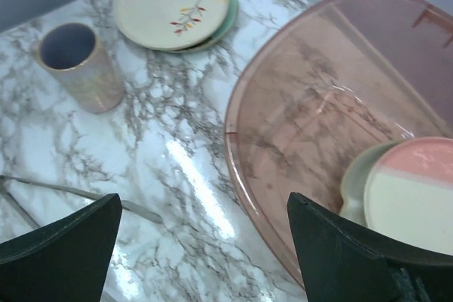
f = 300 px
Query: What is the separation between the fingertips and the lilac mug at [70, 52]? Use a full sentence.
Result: From the end effector fingertips to the lilac mug at [70, 52] it is 0.404 m.
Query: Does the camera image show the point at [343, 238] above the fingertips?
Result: No.
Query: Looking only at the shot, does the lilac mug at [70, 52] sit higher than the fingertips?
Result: Yes.
